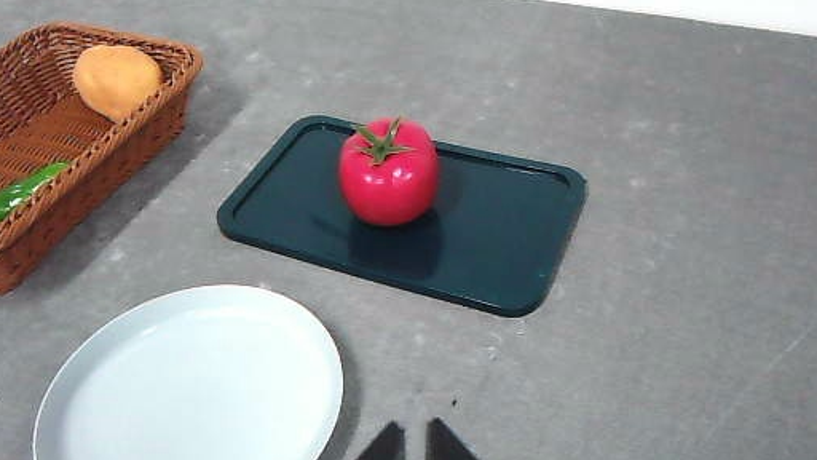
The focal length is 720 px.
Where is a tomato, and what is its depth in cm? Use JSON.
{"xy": [390, 158], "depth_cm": 51.5}
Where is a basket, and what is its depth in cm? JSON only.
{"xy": [13, 115], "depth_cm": 65.8}
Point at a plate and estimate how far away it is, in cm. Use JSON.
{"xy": [192, 411], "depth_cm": 45.0}
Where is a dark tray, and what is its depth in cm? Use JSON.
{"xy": [485, 249], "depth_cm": 53.4}
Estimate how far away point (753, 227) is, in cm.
54.0
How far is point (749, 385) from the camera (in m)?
0.447
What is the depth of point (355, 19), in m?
0.788
